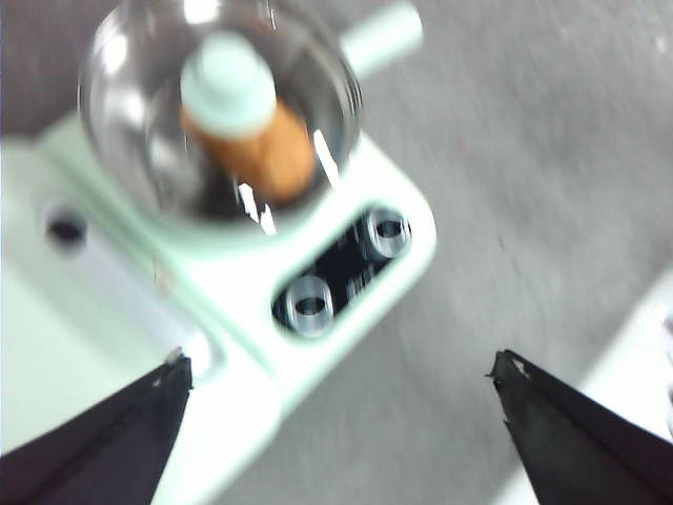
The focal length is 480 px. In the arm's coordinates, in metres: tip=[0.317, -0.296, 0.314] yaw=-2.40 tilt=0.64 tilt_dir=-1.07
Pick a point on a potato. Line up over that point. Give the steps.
Potato: at (264, 157)
Where the gripper would land: (289, 377)
Gap right in the picture ~ -0.025 m
Gap up in the picture ~ 0.124 m
Picture right, in the arm's axes = (cos(yaw), sin(yaw)) = (cos(-2.40), sin(-2.40)) = (-0.737, -0.675)
Picture up, in the arm's axes = (-sin(yaw), cos(yaw)) = (0.675, -0.737)
Move = gap right * picture right + gap up * picture up = -0.025 * (-0.737, -0.675) + 0.124 * (0.675, -0.737) = (0.102, -0.075) m
New position = tip + move = (0.317, -0.296) + (0.102, -0.075) = (0.419, -0.371) m
Distance to move = sqrt(0.102**2 + (-0.075)**2) = 0.127 m
Lined up to begin with (within 0.02 m)? 0.127 >= 0.02, so no
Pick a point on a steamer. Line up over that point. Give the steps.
Steamer: at (347, 138)
Where the gripper would land: (289, 377)
Gap right in the picture ~ 0.024 m
Gap up in the picture ~ 0.139 m
Picture right, in the arm's axes = (cos(yaw), sin(yaw)) = (cos(-2.40), sin(-2.40)) = (-0.737, -0.675)
Picture up, in the arm's axes = (-sin(yaw), cos(yaw)) = (0.675, -0.737)
Move = gap right * picture right + gap up * picture up = 0.024 * (-0.737, -0.675) + 0.139 * (0.675, -0.737) = (0.076, -0.119) m
New position = tip + move = (0.317, -0.296) + (0.076, -0.119) = (0.393, -0.415) m
Distance to move = sqrt(0.076**2 + (-0.119)**2) = 0.141 m
Lined up to begin with (within 0.02 m)? 0.141 >= 0.02, so no
